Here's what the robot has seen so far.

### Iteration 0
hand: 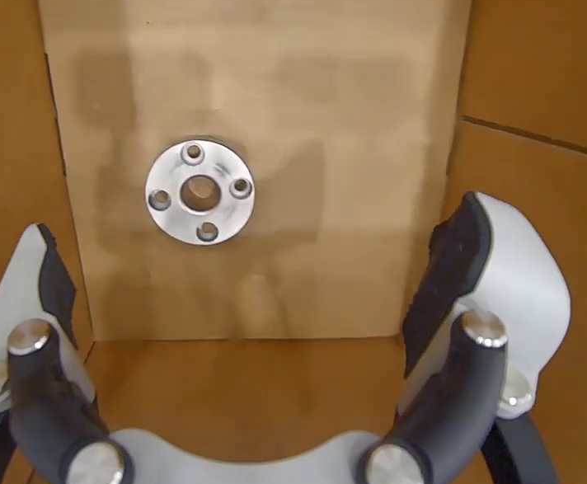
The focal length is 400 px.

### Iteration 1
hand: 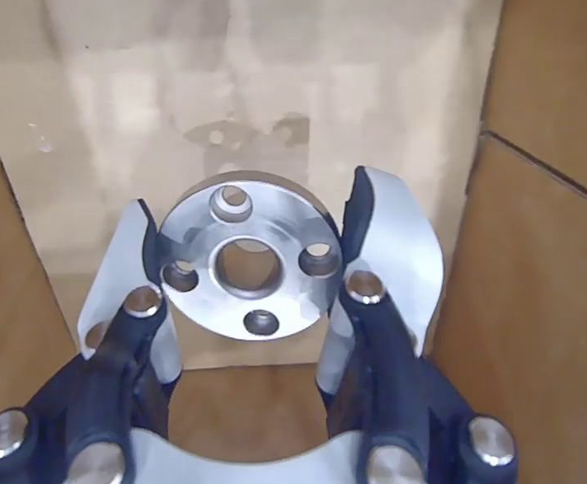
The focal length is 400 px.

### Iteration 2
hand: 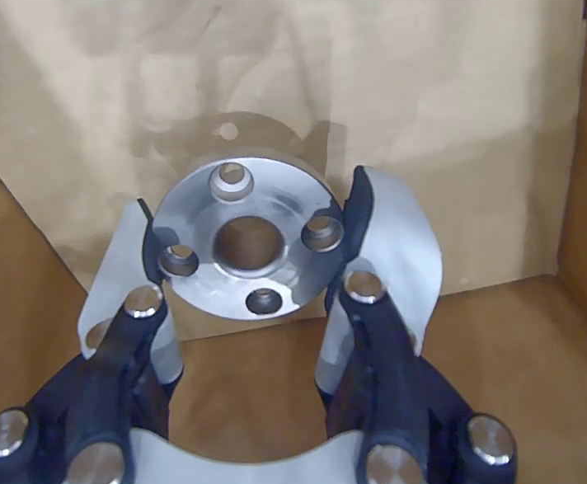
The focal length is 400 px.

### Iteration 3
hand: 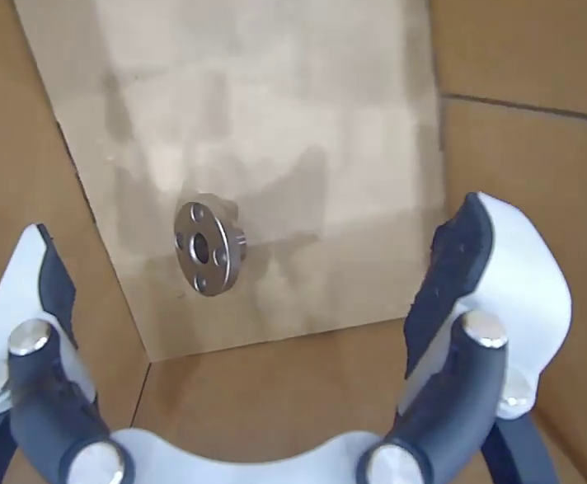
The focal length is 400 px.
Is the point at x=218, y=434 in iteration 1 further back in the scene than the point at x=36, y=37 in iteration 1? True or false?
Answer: true
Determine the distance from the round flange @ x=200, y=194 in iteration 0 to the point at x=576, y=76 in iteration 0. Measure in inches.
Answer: around 7 inches
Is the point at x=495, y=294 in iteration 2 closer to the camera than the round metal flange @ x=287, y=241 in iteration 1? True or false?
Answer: false
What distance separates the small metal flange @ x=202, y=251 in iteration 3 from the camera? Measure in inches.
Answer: around 9 inches
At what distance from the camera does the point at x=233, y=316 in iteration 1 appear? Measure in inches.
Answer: around 5 inches
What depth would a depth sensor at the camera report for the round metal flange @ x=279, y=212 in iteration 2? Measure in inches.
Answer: around 4 inches
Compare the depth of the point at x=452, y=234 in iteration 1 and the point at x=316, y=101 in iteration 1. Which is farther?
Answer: the point at x=452, y=234 in iteration 1
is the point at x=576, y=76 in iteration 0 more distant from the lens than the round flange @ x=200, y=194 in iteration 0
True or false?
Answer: false
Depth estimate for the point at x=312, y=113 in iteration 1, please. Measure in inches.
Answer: around 6 inches
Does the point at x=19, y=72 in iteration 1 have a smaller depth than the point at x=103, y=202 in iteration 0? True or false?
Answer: true
